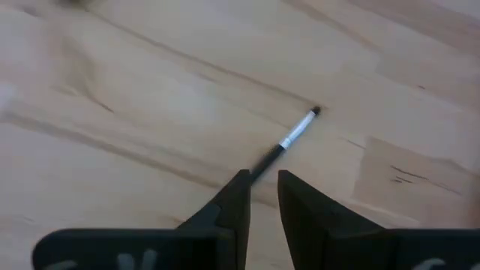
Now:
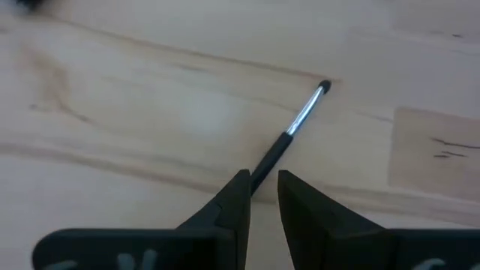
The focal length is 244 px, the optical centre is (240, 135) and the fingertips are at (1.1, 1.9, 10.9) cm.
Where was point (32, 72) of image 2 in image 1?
[61, 56]
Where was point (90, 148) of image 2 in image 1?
[106, 134]
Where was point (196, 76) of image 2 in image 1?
[208, 84]
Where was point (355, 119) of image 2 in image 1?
[336, 142]
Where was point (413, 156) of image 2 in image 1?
[375, 178]
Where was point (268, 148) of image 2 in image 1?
[262, 156]
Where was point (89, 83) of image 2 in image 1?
[114, 76]
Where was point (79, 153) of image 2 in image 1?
[95, 136]
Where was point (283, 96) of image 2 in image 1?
[281, 114]
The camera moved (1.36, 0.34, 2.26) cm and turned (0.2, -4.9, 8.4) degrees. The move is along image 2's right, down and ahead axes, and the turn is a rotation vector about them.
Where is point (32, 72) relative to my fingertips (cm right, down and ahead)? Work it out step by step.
Same point in image 1: (61, 56)
Lens distortion: small
Corrected for the turn = (61, 56) rotated by (-0.2, 4.9, -8.4) degrees = (83, 85)
Disparity in x = 83 − 32 = 51 px
Pixels from centre = 83 − 240 = -157 px
Depth = (focal length × move right − pixels from centre × move ahead) ÷ disparity = (244 × 1.36 − (-157) × 2.26) ÷ 51 = (331.84 − (-354.82)) ÷ 51 = 686.66 ÷ 51 = 13.5 cm
Right of the camera ≈ -11.7 cm
Down from the camera ≈ -3.6 cm
Offset = (right, down, depth) − fingertips = (-11.7, -3.6, 13.5) − (1.1, 1.9, 10.9) = (-12.8, -5.5, 2.6) cm
Between the fingers? no
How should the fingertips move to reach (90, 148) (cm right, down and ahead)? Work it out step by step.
Same point in image 1: (106, 134)
Lens distortion: small
Corrected for the turn = (106, 134) rotated by (-0.2, 4.9, -8.4) degrees = (133, 152)
Disparity in x = 133 − 90 = 43 px
Pixels from centre = 133 − 240 = -107 px
Depth = (focal length × move right − pixels from centre × move ahead) ÷ disparity = (244 × 1.36 − (-107) × 2.26) ÷ 43 = (331.84 − (-241.82)) ÷ 43 = 573.66 ÷ 43 = 13.3 cm
Right of the camera = (x − centre x) × depth ÷ focal length = (90 − 240) × 13.3 ÷ 244 = -8.2 cm
Down from the camera = (y − centre y) × depth ÷ focal length = (148 − 135) × 13.3 ÷ 244 = 0.7 cm
Offset = (right, down, depth) − fingertips = (-8.2, 0.7, 13.3) − (1.1, 1.9, 10.9) = (-9.3, -1.2, 2.4) cm
Between the fingers? no
